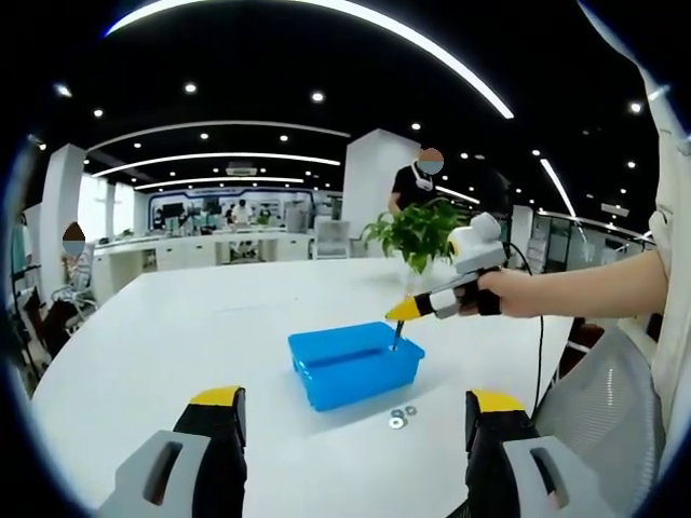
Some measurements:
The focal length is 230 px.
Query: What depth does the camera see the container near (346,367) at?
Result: approx. 13.2 in
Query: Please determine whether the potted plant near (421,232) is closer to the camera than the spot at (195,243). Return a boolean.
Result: true
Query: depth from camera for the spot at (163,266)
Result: approx. 73.4 in
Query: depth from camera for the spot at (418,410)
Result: approx. 9.9 in
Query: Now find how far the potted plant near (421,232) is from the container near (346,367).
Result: approx. 20.0 in
